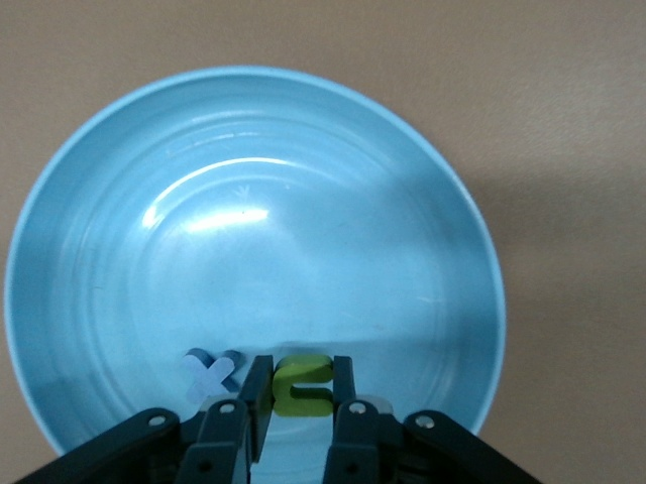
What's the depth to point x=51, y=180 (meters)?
0.151
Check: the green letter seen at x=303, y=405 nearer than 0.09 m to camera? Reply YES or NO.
NO
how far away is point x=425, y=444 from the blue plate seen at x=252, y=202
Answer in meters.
0.114
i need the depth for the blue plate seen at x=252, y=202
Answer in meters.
0.170
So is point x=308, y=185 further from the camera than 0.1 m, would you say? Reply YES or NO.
YES
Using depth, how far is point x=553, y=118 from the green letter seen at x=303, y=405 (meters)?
0.155
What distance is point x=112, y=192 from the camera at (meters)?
0.167
